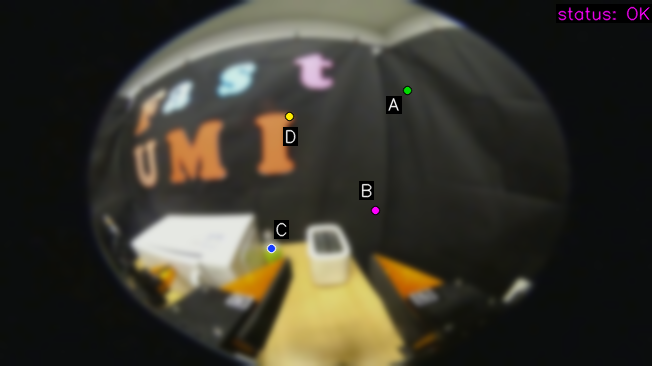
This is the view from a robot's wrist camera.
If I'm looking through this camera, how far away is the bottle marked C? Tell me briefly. 48.8 cm, roughly.
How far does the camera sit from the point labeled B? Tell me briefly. 85.2 cm.
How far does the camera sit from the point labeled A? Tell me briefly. Roughly 64.8 cm from the viewpoint.
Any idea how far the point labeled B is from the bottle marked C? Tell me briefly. Looks like 58.6 cm.
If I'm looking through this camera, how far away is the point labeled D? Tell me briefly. Depth: 66.9 cm.
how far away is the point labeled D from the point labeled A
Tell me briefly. Around 64.5 cm.
